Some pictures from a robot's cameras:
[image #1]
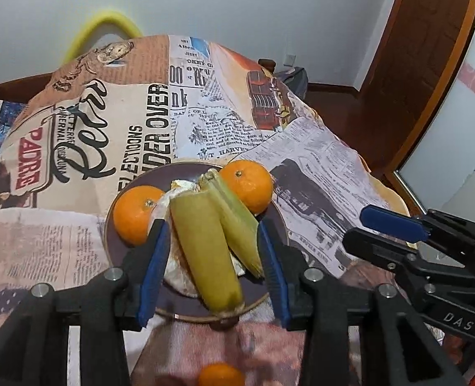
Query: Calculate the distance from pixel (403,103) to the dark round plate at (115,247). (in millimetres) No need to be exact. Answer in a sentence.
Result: They're about 2207mm apart.
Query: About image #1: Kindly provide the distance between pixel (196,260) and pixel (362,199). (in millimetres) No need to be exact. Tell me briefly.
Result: Looks like 301mm.
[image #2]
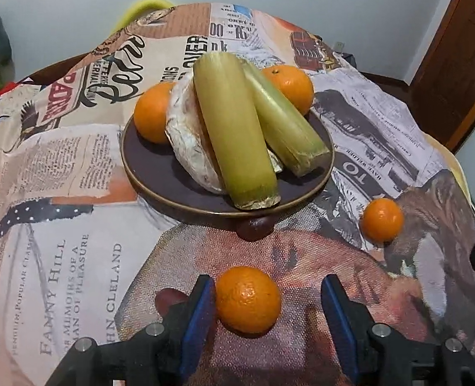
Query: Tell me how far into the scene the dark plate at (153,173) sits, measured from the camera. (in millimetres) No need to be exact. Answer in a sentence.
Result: Its depth is about 193mm.
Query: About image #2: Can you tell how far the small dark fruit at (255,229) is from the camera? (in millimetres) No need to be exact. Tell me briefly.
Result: About 171mm from the camera.
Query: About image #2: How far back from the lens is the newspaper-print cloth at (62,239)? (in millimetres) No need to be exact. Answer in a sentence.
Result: It's 151mm away.
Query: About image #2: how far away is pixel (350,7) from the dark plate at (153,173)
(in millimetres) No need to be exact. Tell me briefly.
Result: Approximately 1819mm.
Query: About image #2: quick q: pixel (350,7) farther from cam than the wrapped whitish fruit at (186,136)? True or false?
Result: true
